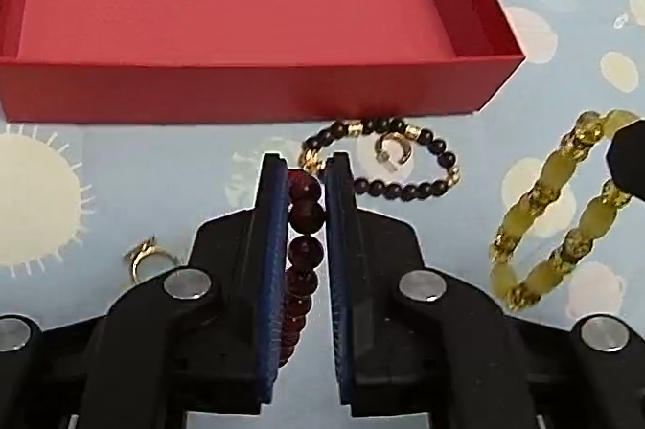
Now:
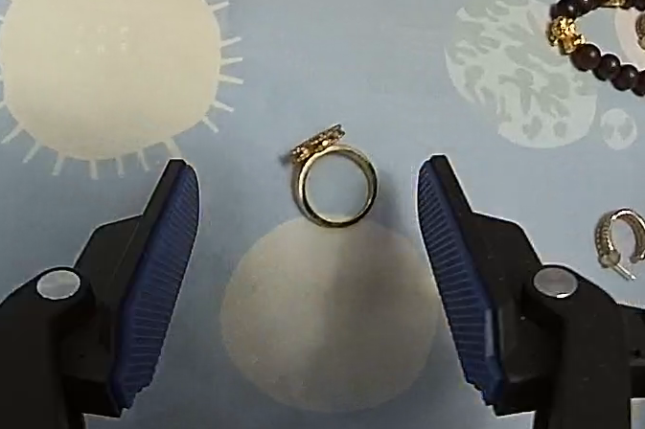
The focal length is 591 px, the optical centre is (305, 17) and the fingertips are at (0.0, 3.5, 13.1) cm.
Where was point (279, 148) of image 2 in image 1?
[120, 252]
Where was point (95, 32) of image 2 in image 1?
[2, 187]
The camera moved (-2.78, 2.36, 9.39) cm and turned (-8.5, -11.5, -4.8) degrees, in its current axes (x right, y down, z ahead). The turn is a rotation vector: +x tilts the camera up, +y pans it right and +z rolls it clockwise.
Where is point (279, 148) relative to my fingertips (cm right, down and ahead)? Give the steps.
Match in image 1: (120, 252)
Lens distortion: too large to triangulate
Estimated depth ≈ 14.0 cm
Right of the camera = (x − centre x) × depth ÷ focal length = (279 − 305) × 14.0 ÷ 591 = -0.6 cm
Down from the camera = (y − centre y) × depth ÷ focal length = (148 − 17) × 14.0 ÷ 591 = 3.1 cm
From the fingertips = (right, down, depth) − fingertips = (-0.6, 3.1, 14.0) − (0.0, 3.5, 13.1) = (-0.6, -0.4, 0.9) cm
Would closing now pinch that exact spot? maybe
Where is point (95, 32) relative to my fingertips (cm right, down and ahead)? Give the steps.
Match in image 1: (2, 187)
Lens distortion: too large to triangulate
Estimated depth ≈ 14.8 cm
Right of the camera ≈ -5.5 cm
Down from the camera ≈ 0.4 cm
From the fingertips = (right, down, depth) − fingertips = (-5.5, 0.4, 14.8) − (0.0, 3.5, 13.1) = (-5.5, -3.1, 1.7) cm
Would closing now pinch that exact spot? no
